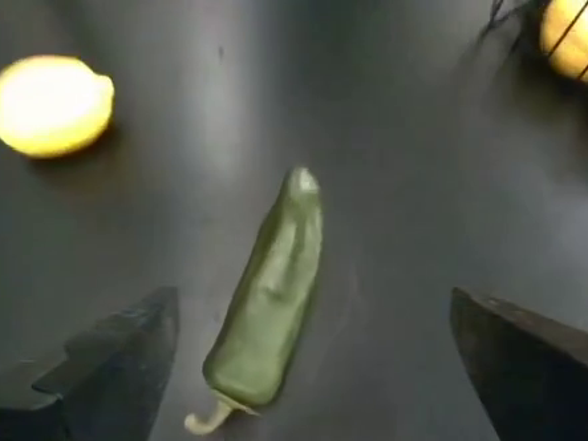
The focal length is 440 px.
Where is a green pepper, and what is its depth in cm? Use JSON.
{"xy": [248, 359], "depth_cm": 19.5}
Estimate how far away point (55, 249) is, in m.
0.250
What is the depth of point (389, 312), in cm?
24.2
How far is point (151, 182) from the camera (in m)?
0.269
